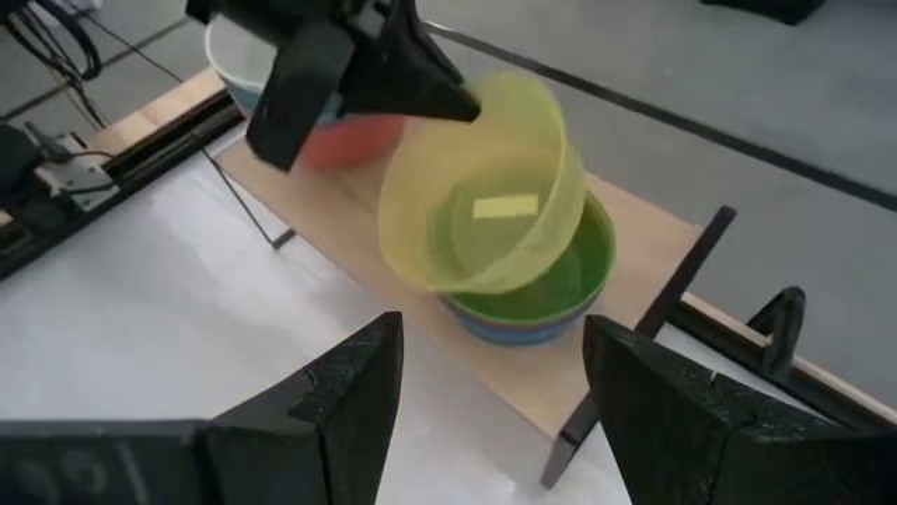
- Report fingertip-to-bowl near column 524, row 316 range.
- 17.1 cm
